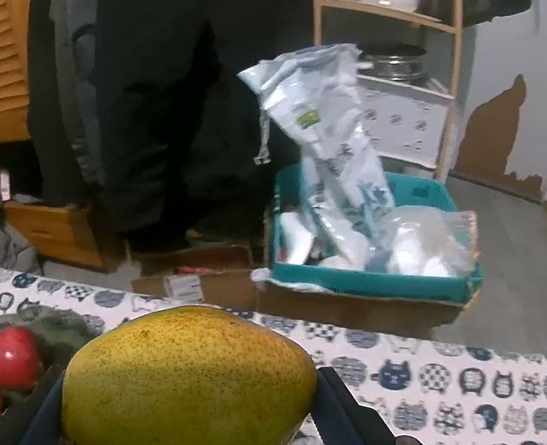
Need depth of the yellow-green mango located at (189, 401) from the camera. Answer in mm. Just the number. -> 81
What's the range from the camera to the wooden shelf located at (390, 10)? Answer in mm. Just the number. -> 593
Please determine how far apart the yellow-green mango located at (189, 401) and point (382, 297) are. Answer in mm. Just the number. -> 478
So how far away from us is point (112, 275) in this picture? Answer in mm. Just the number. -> 919
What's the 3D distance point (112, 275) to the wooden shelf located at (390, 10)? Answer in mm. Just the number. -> 963
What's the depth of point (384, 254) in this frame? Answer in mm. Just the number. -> 548
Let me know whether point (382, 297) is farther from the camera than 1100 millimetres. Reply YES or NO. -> NO
